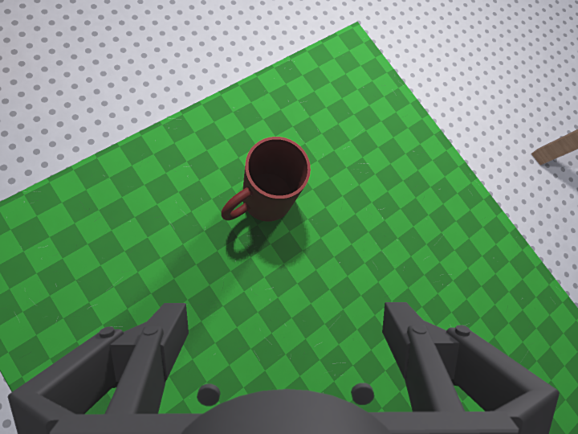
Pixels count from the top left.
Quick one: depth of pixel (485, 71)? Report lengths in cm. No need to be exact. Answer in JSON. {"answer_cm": 163}
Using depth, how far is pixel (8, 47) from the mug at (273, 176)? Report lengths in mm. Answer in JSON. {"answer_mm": 1451}
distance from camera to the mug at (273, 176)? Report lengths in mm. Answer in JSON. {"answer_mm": 448}
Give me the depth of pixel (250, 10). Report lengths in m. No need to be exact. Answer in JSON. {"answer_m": 1.49}
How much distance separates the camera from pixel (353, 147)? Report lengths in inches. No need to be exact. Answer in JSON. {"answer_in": 19}
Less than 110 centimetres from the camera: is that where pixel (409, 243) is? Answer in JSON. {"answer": true}
